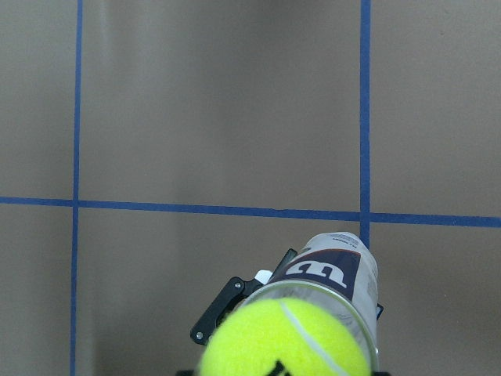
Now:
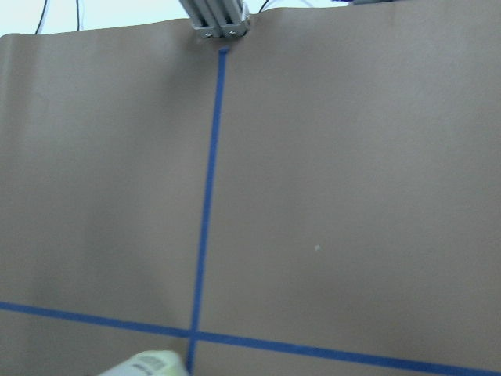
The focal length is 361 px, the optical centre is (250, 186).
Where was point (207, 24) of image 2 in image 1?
out of view
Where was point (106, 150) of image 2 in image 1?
[232, 29]
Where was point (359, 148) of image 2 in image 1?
out of view
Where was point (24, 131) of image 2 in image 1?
[136, 22]
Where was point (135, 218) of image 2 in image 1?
[275, 100]
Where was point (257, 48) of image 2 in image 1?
out of view
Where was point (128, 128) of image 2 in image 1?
[257, 0]
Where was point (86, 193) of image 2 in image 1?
[215, 81]
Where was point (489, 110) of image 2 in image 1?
out of view
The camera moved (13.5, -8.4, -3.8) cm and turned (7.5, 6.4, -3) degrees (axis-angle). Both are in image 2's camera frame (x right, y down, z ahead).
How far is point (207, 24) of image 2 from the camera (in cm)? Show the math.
In image 1: out of view, so can't triangulate
Depth ~ 45.5 cm
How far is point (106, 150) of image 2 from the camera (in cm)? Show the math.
In image 1: (232, 29)
Lens distortion: small
With the camera's turn undone = (232, 29) rotated by (-7.5, -6.4, 3) degrees = (200, 79)
Disparity in x = 200 - 106 = 94 px
Pixels from centre = 200 - 250 = -50 px
Depth = (focal length * move right - pixels from centre * move ahead) / disparity = (361 * 13.5 - (-50) * (-3.8)) / 94 = (4873.5 - 190) / 94 = 4683.5 / 94 = 49.8 cm
